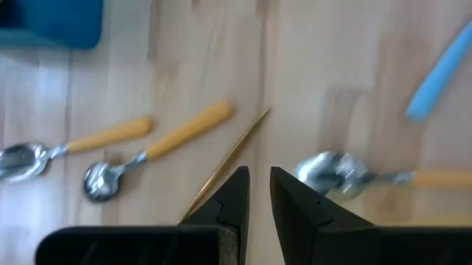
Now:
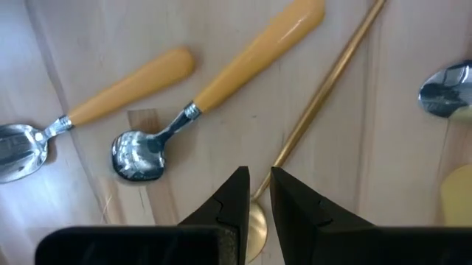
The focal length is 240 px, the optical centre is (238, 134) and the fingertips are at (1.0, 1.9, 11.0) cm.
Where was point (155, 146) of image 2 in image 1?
[115, 178]
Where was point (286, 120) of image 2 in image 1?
[204, 173]
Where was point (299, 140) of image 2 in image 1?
[215, 184]
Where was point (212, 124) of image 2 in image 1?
[154, 168]
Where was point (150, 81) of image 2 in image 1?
[122, 133]
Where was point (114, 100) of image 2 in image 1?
[98, 140]
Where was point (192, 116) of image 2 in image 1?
[141, 161]
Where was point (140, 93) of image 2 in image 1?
[114, 139]
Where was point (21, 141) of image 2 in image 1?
[31, 155]
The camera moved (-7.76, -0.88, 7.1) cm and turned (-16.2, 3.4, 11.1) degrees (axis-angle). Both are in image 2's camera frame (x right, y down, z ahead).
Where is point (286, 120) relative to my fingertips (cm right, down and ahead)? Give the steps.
Match in image 1: (204, 173)
Lens distortion: small
With the camera's turn undone = (204, 173) rotated by (16.2, -3.4, -11.1) degrees = (191, 112)
Disparity in x = 191 - 286 = -95 px
Pixels from centre = 191 - 238 = -47 px
Depth = (focal length * move right - pixels from centre * move ahead) / disparity = (240 * (-7.76) - (-47) * 7.1) / (-95) = (-1862.4 - (-333.7)) / (-95) = -1528.7 / (-95) = 16.1 cm
Right of the camera = (x - centre x) * depth / focal length = (286 - 238) * 16.1 / 240 = 3.2 cm
Down from the camera = (y - centre y) * depth / focal length = (120 - 134) * 16.1 / 240 = -0.9 cm
From the fingertips = (right, down, depth) - fingertips = (3.2, -0.9, 16.1) - (1.0, 1.9, 11.0) = (2.2, -2.8, 5.1) cm
Between the fingers? no
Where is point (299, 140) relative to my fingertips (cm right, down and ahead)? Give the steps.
Match in image 1: (215, 184)
Lens distortion: small
With the camera's turn undone = (215, 184) rotated by (16.2, -3.4, -11.1) degrees = (205, 121)
Disparity in x = 205 - 299 = -94 px
Pixels from centre = 205 - 238 = -33 px
Depth = (focal length * move right - pixels from centre * move ahead) / disparity = (240 * (-7.76) - (-33) * 7.1) / (-94) = (-1862.4 - (-234.3)) / (-94) = -1628.1 / (-94) = 17.3 cm
Right of the camera = (x - centre x) * depth / focal length = (299 - 238) * 17.3 / 240 = 4.4 cm
Down from the camera = (y - centre y) * depth / focal length = (140 - 134) * 17.3 / 240 = 0.4 cm
From the fingertips = (right, down, depth) - fingertips = (4.4, 0.4, 17.3) - (1.0, 1.9, 11.0) = (3.4, -1.5, 6.3) cm
Between the fingers? no
